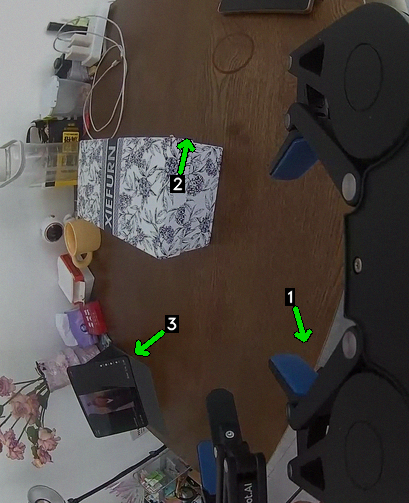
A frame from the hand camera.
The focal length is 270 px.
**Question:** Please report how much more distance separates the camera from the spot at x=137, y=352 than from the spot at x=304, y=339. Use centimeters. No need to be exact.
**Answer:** That's about 33 centimeters.

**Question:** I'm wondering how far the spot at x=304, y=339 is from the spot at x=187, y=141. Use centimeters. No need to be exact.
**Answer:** That's roughly 31 centimeters.

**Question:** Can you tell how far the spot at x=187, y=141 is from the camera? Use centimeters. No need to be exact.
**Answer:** Looks like 32 centimeters.

